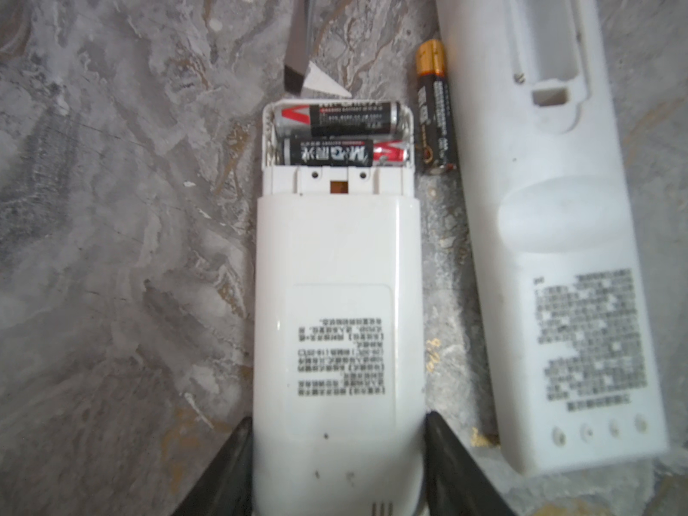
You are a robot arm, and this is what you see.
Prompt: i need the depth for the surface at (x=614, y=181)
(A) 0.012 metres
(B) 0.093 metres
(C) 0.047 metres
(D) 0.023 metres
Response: B

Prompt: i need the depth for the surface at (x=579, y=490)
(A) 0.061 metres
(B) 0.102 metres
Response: B

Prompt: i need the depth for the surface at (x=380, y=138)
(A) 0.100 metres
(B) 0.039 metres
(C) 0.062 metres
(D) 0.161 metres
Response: A

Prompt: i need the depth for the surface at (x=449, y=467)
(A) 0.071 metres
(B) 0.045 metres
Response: A

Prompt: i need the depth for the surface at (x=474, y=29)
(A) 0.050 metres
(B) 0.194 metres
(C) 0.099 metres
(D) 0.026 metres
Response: C

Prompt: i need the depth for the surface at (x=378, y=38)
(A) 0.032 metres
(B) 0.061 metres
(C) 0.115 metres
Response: C

